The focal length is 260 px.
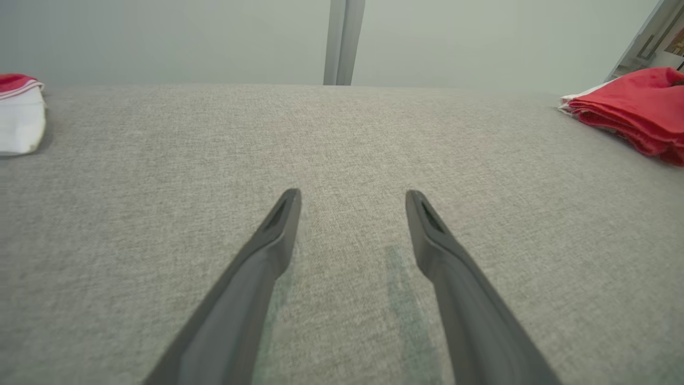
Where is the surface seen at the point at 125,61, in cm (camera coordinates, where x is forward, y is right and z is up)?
(44.7, -38.3, 21.6)

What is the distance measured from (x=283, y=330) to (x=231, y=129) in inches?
5.45

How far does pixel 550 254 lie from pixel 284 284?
0.445 feet

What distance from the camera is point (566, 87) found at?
876 mm

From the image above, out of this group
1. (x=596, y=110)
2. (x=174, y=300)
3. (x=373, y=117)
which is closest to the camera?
(x=174, y=300)

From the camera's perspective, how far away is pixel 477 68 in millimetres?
716

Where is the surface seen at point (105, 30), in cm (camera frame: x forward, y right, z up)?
(41.0, -39.3, 25.3)

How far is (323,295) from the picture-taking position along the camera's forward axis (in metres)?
0.099

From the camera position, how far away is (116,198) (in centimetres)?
11.9

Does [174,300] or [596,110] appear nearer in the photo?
[174,300]

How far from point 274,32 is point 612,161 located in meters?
0.542

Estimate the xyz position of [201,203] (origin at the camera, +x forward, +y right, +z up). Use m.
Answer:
(0.125, -0.067, -0.010)

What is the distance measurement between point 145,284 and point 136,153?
0.088 m

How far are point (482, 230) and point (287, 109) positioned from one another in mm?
169

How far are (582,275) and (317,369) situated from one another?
137 mm

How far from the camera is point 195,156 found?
0.151 m

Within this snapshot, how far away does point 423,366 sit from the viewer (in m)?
0.087

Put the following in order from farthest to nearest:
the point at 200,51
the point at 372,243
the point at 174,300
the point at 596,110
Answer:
1. the point at 200,51
2. the point at 596,110
3. the point at 372,243
4. the point at 174,300

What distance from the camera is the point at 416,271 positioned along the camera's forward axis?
11.3 centimetres

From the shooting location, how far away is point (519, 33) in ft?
2.247

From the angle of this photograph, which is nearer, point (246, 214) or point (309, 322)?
point (309, 322)

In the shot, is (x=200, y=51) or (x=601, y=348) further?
(x=200, y=51)

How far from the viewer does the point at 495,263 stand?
123 millimetres
